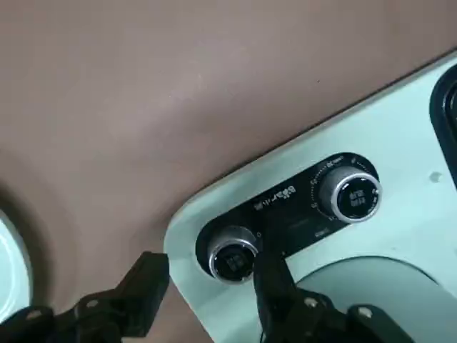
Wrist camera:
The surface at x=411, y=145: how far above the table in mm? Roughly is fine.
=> 54 mm
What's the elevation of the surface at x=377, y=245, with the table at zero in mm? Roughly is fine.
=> 53 mm
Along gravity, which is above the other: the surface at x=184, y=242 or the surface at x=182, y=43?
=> the surface at x=184, y=242
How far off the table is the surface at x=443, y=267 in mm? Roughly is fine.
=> 52 mm
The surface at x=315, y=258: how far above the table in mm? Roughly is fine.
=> 53 mm
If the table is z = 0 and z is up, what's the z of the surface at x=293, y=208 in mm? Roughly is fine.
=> 53 mm
